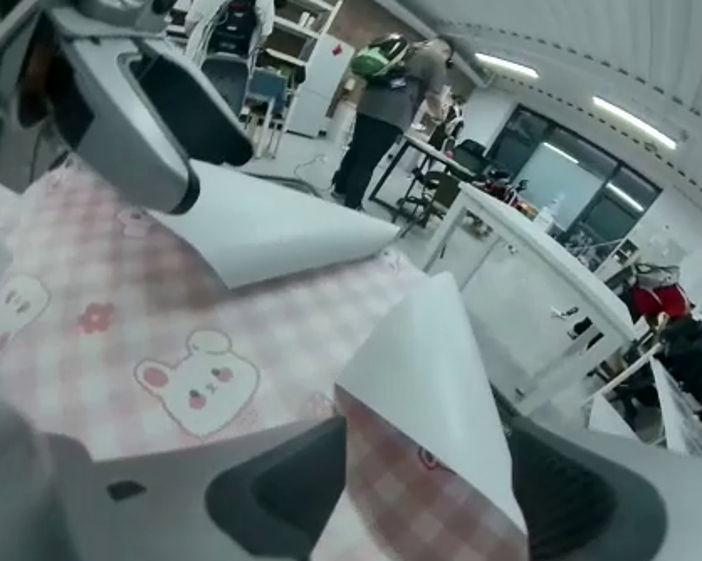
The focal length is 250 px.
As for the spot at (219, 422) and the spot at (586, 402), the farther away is the spot at (586, 402).
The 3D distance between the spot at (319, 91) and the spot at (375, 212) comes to 2.4m.
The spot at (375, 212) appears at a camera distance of 2.3m.
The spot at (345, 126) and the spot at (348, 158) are 2.5m apart.
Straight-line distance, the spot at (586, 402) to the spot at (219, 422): 2.1m.
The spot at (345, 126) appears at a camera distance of 3.9m.
